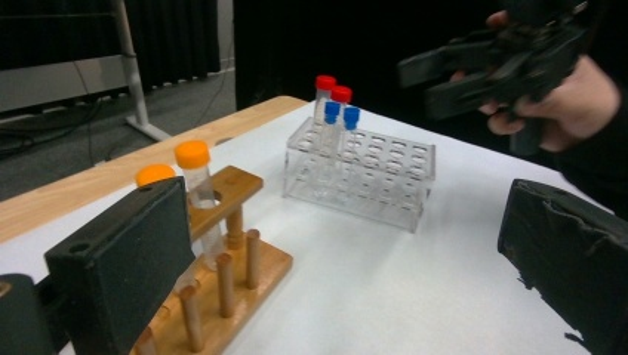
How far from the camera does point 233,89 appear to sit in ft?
7.82

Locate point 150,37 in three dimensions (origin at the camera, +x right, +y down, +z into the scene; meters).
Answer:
(-1.029, -0.888, 2.021)

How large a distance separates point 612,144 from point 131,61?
1764 millimetres

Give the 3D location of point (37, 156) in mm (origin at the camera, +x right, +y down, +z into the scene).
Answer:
(-1258, -99, 1456)

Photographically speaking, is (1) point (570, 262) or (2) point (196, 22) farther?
(2) point (196, 22)

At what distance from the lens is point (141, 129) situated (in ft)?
5.51

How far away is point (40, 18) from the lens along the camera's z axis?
59.10 inches

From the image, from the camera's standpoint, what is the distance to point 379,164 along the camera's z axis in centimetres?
32.9

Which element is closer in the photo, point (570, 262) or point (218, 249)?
point (570, 262)

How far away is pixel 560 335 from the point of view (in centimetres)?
26.2

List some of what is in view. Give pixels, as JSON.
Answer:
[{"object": "wooden rack", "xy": [215, 272]}]

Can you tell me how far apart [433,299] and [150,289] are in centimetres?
26.5

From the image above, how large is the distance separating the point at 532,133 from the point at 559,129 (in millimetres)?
27

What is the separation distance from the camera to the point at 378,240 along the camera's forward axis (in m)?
0.33

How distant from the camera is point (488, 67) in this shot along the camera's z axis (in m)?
0.28

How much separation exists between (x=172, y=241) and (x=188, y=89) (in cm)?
248.4

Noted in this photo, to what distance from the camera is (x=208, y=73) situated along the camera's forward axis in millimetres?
2551
